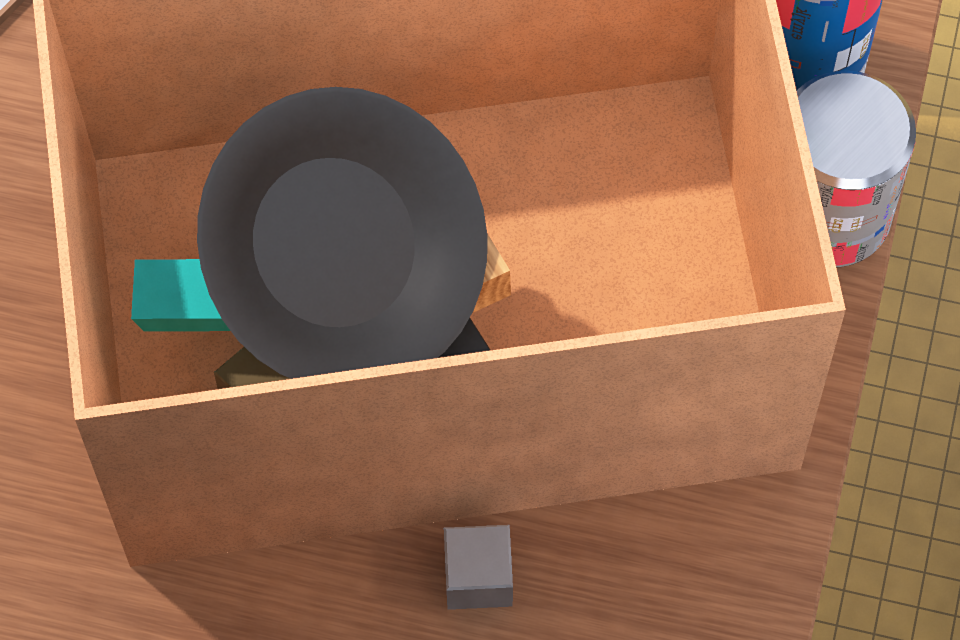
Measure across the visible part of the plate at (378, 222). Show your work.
True size ≈ 15.9 cm
Endpoints: (198, 248), (483, 208)
Size in pixels = √((483 − 198)² + (248 − 208)²) = 288 px
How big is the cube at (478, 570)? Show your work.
True size ≈ 4.6 cm
Endpoints: (476, 526), (480, 607)
Size in pixels = √((480 − 476)² + (607 − 526)²) = 81 px
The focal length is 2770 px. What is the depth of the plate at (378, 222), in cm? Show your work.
Distance = focal length × true size / size in pixels = 2770 × 15.9 / 288 = 152.9 cm
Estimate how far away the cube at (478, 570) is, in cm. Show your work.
Distance = focal length × true size / size in pixels = 2770 × 4.6 / 81 = 157.3 cm
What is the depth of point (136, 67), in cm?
154.8
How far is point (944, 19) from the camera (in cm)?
250.4
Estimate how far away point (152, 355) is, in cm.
158.9
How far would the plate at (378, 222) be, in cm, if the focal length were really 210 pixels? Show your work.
Distance = focal length × true size / size in pixels = 210 × 15.9 / 288 = 11.6 cm
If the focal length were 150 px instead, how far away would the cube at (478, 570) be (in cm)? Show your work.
Distance = focal length × true size / size in pixels = 150 × 4.6 / 81 = 8.5 cm
